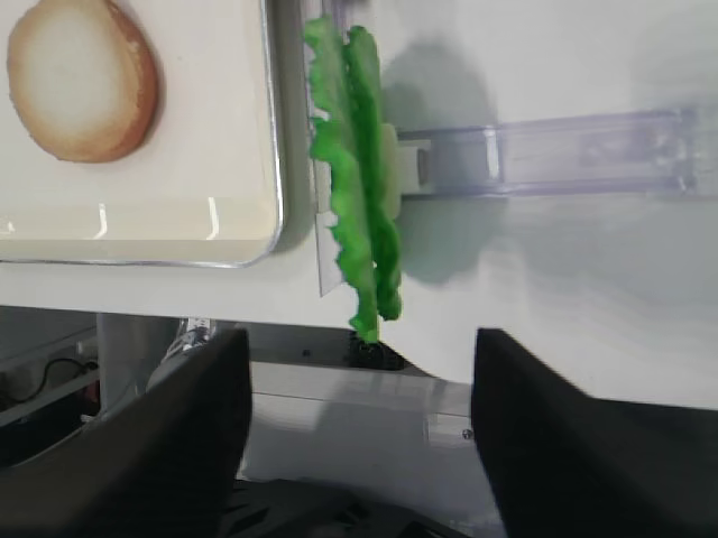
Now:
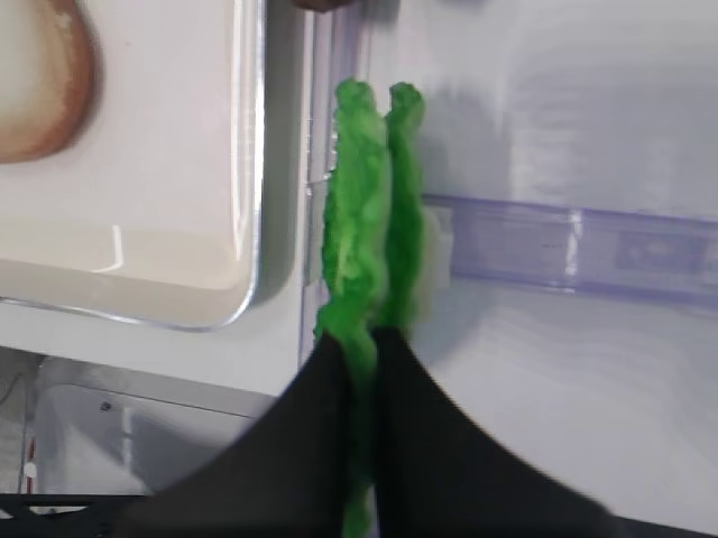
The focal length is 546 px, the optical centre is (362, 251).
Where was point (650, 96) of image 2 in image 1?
[580, 15]
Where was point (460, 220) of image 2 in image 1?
[442, 149]
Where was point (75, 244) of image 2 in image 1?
[155, 220]
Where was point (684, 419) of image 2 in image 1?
[670, 299]
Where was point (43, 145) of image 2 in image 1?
[125, 141]
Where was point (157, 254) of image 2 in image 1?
[214, 218]
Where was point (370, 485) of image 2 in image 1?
moved
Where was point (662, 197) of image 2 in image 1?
[608, 99]
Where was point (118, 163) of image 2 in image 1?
[180, 150]
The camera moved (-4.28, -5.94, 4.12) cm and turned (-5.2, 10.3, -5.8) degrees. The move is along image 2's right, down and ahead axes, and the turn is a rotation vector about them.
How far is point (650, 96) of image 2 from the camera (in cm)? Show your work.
Same point in image 1: (580, 15)
Lens distortion: small
Corrected for the turn = (580, 15) rotated by (5.2, -10.3, 5.8) degrees = (504, -12)
Parallax in x = 504 - 650 = -146 px
Pixels from centre = 504 - 362 = 142 px
Depth = (focal length * move right - pixels from centre * move ahead) / parallax = (546 * (-4.28) - 142 * 4.12) / (-146) = (-2336.88 - 585.04) / (-146) = -2921.92 / (-146) = 20.0 cm
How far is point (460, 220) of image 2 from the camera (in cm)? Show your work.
Same point in image 1: (442, 149)
Lens distortion: small
Corrected for the turn = (442, 149) rotated by (5.2, -10.3, 5.8) degrees = (356, 102)
Parallax in y = 102 - 220 = -118 px
Pixels from centre = 102 - 251 = -149 px
Depth = (focal length * move down - pixels from centre * move ahead) / parallax = (546 * (-5.94) - (-149) * 4.12) / (-118) = (-3243.24 - (-613.88)) / (-118) = -2629.36 / (-118) = 22.3 cm
